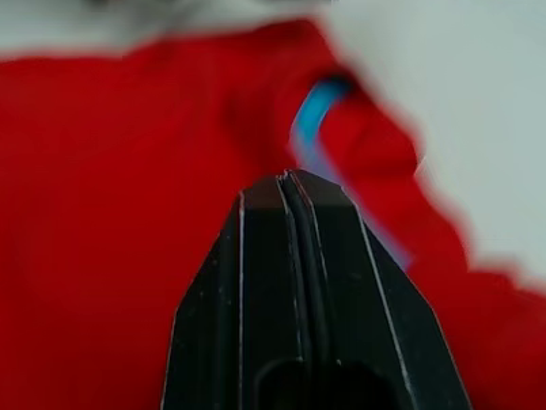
Q: distance between the spot at pixel x=360, y=160 and the spot at pixel x=260, y=304 (centimeters)? Just the number. Answer: 15.3
What's the z-distance of the spot at pixel x=222, y=236 from the camera (centimeters)? Just the number. Answer: 7.3
Depth-wise, how much farther is the spot at pixel x=360, y=160 than the spot at pixel x=360, y=319 (centimeters)? Just the number. Answer: 14.6
Work out how far the spot at pixel x=398, y=178 is from the camera's viewpoint. In centimeters, please. Just the number. Answer: 20.9
Based on this photo, what's the distance between the spot at pixel x=398, y=178 and the spot at pixel x=360, y=319 (centimeters)? Just the number. Answer: 15.5
How far does the spot at pixel x=205, y=273 lie from the point of view of this shot (centimeters)? Just the number. Answer: 7.0
I'd like the distance from the camera to the spot at pixel x=190, y=312. In centimeters, please. Just the number. Answer: 6.5
At what distance from the camera does the spot at pixel x=260, y=304 appear (centimeters)? Just the number. Answer: 6.2
